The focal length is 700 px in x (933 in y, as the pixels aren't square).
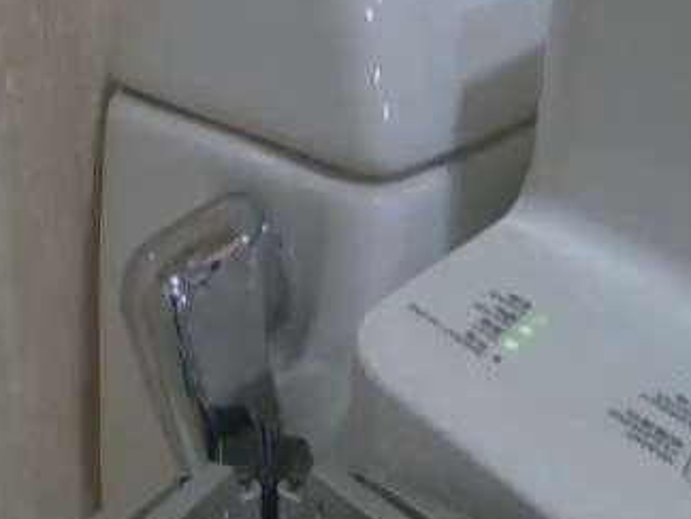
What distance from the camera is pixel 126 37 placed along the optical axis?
0.972ft

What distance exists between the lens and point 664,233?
20.0 cm

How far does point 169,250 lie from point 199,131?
6.4cm

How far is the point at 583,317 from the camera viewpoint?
0.185 meters

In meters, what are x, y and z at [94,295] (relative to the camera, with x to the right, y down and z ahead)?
(-0.128, 0.014, 0.335)

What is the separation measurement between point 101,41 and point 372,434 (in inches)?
8.85

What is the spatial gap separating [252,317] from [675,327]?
117mm

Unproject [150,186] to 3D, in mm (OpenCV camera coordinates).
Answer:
(-84, -23, 285)

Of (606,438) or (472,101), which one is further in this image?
(472,101)

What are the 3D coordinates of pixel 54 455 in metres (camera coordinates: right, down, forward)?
(-0.146, 0.074, 0.328)

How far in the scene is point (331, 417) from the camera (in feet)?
0.784

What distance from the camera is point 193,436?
0.207 meters

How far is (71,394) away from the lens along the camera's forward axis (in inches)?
13.06

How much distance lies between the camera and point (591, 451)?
0.149m

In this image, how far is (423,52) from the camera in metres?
0.235

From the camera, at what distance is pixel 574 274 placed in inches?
7.92

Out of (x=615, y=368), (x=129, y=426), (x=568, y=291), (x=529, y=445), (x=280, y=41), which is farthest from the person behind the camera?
(x=129, y=426)

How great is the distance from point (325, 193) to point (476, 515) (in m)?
0.103

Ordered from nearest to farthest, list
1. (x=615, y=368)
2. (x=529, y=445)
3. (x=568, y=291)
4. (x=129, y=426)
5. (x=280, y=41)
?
(x=529, y=445) → (x=615, y=368) → (x=568, y=291) → (x=280, y=41) → (x=129, y=426)

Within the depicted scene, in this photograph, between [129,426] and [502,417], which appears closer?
[502,417]

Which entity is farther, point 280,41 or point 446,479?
point 280,41

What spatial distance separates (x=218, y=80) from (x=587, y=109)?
0.419ft

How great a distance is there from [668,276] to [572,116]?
4.2cm
